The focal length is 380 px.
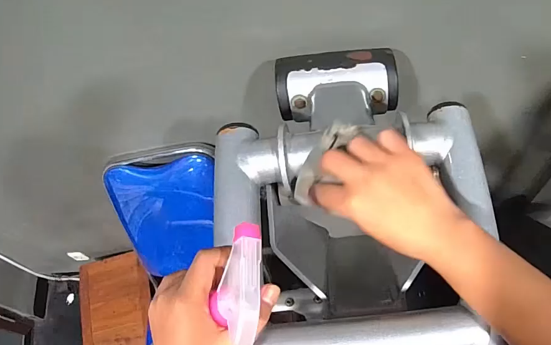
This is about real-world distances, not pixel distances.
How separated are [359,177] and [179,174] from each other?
56.5 centimetres

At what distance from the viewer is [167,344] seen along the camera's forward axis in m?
0.272

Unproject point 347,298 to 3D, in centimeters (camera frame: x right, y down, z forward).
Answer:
(15.0, 26.4, 76.7)

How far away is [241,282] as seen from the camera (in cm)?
25.3

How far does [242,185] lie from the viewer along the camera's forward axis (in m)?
0.408

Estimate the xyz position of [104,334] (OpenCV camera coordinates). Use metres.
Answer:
(-0.622, 0.531, 1.163)

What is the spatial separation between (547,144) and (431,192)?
0.705 m

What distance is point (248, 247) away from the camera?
26.7cm

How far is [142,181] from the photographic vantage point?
83.1 cm

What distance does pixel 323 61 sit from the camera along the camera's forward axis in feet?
1.762

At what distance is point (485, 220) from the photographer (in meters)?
0.339

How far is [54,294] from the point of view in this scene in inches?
64.12

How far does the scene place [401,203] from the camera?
1.028ft

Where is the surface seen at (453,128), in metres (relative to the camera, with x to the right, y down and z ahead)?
(0.187, -0.053, 0.378)
